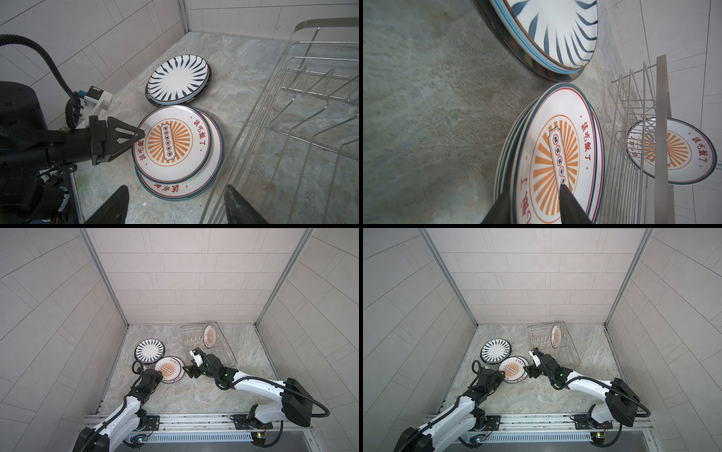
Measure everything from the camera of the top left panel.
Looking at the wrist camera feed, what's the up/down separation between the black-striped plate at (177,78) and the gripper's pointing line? 0.019 m up
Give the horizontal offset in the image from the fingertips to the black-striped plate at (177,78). 0.021 m to the right
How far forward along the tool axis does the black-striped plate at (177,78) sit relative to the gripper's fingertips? 0.366 m
